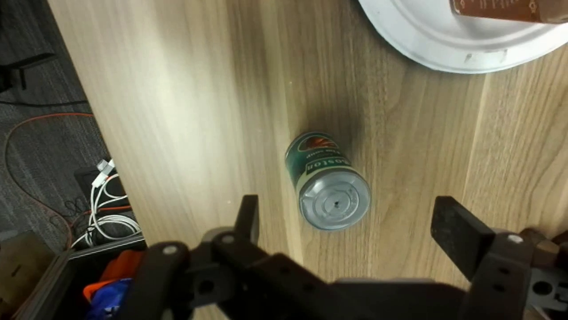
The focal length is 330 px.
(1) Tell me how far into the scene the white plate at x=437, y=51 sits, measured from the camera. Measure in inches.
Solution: From the viewpoint of this photo, the white plate at x=437, y=51 is 8.3 in away.
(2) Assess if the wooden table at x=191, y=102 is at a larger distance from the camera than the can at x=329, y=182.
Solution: yes
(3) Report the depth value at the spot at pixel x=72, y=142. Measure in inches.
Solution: The spot at pixel x=72, y=142 has a depth from the camera of 50.8 in.
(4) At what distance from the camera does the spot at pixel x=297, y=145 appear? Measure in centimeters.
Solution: The spot at pixel x=297, y=145 sits 23.9 cm from the camera.
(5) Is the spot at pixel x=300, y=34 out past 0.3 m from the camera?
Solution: no
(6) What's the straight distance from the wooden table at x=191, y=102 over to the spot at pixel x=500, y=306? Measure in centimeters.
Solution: The distance from the wooden table at x=191, y=102 to the spot at pixel x=500, y=306 is 20.2 cm.
